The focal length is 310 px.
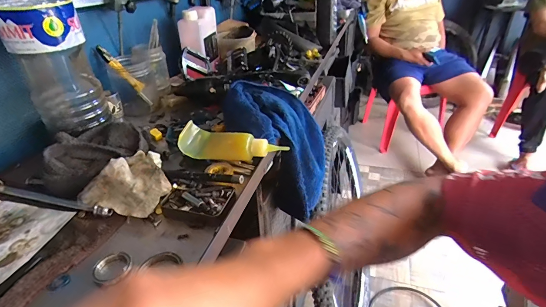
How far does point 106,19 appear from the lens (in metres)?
0.642

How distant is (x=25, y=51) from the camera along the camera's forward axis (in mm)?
425

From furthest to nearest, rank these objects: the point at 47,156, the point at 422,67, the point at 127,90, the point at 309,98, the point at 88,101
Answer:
the point at 422,67 > the point at 309,98 > the point at 127,90 > the point at 88,101 > the point at 47,156

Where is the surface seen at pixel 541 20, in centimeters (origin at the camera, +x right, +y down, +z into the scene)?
(184.1, -90.9, 210.0)

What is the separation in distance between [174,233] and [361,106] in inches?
105.63

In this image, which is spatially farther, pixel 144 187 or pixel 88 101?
pixel 88 101

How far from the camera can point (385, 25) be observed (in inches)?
71.69

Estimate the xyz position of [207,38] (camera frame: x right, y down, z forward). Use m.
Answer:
(-0.173, -0.303, 0.811)

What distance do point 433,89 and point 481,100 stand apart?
16.37 inches

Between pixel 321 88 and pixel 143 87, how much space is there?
0.504 metres

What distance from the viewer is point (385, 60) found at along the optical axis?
195.0 cm

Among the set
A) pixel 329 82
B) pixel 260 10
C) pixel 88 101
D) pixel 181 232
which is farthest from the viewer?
pixel 260 10

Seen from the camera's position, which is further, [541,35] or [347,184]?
[541,35]

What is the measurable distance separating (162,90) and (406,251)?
0.661 metres

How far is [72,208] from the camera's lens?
414 mm

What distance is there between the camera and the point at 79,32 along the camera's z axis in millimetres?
454

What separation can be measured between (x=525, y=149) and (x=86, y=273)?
221.4 centimetres

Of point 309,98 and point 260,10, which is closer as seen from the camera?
point 309,98

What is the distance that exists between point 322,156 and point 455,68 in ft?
5.566

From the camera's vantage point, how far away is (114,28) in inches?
25.91

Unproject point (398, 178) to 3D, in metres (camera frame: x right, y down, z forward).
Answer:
(0.798, 0.161, 1.946)

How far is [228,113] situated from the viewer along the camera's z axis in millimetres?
519

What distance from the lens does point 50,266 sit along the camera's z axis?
33.3 cm
